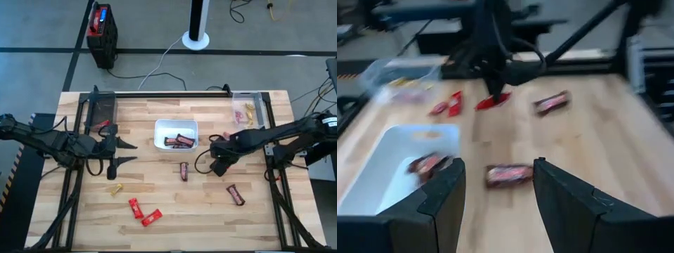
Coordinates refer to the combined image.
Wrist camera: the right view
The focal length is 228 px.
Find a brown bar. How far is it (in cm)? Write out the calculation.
Pixel: (509, 174)
Edge pixels: (509, 165), (509, 186)
Apparent size = 186 - 165 = 21 px
Real size: about 3.7 cm
Depth = focal length * real size / apparent size = 228 * 3.7 / 21 = 40.2 cm
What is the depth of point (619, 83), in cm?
61.3
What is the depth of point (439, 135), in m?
0.42
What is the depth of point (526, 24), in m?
0.90
